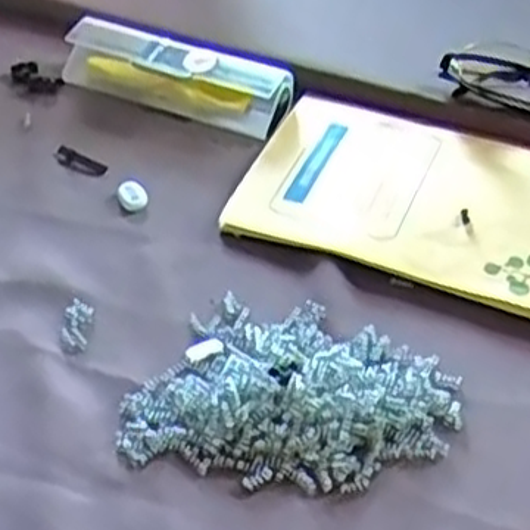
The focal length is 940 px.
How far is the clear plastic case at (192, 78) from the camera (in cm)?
62.5
